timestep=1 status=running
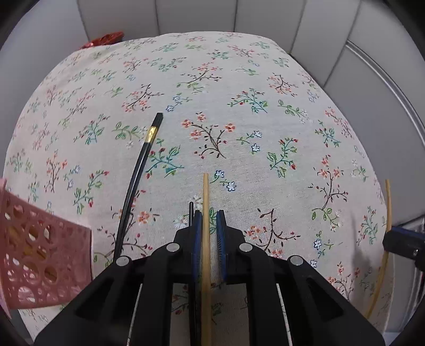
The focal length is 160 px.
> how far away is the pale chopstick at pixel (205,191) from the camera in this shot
13.5 centimetres.
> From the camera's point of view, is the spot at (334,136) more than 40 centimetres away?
no
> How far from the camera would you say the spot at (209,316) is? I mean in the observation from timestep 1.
Maybe 9.0 centimetres.
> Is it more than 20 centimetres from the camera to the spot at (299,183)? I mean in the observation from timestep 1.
no
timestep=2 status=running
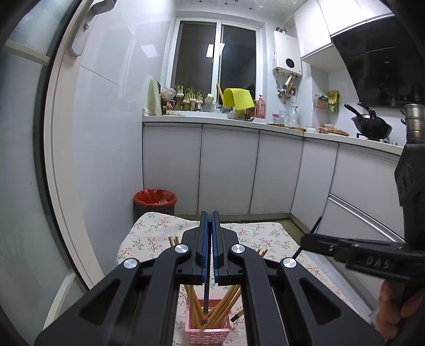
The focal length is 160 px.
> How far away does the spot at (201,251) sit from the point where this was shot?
Close to 7.8 centimetres.
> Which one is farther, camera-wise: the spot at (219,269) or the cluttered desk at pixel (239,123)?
Farther: the cluttered desk at pixel (239,123)
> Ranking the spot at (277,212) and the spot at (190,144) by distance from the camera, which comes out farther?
My answer is the spot at (277,212).
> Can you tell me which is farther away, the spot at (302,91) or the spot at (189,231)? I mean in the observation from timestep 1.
Probably the spot at (302,91).
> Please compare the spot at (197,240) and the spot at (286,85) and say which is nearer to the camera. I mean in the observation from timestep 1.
It's the spot at (197,240).
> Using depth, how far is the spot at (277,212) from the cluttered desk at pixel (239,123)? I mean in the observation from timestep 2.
Estimated: 79.2 centimetres.
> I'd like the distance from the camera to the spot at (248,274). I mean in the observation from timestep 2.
The depth is 6.1 centimetres.
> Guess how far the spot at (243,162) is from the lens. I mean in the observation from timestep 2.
Depth: 113.9 centimetres.
